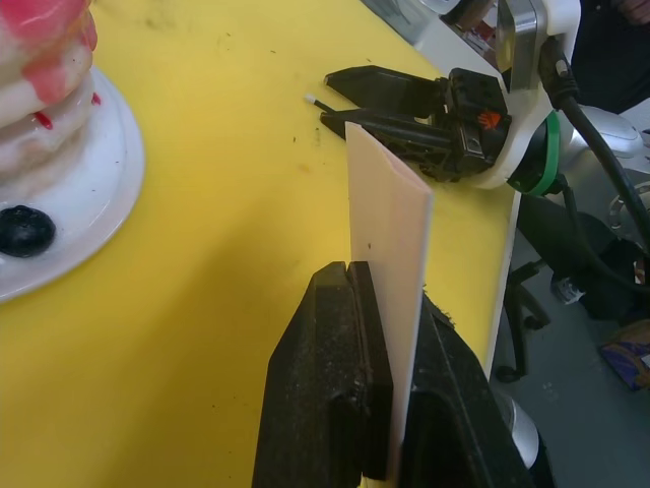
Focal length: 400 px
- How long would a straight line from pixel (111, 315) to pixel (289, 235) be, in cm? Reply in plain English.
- Pixel (111, 315) and pixel (289, 235) are 8 centimeters apart.
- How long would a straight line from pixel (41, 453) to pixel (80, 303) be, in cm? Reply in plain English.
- Pixel (41, 453) and pixel (80, 303) are 4 centimeters apart.
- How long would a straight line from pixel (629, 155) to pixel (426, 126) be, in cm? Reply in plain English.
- Pixel (629, 155) and pixel (426, 126) are 13 centimeters apart.
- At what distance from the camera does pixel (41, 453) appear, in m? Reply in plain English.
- The estimated depth of pixel (41, 453) from the camera is 0.09 meters.
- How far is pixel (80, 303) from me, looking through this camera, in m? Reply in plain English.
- The z-distance from the camera to pixel (80, 303) is 0.11 meters.
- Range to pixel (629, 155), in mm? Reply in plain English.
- Pixel (629, 155) appears at a camera distance of 237 millimeters.
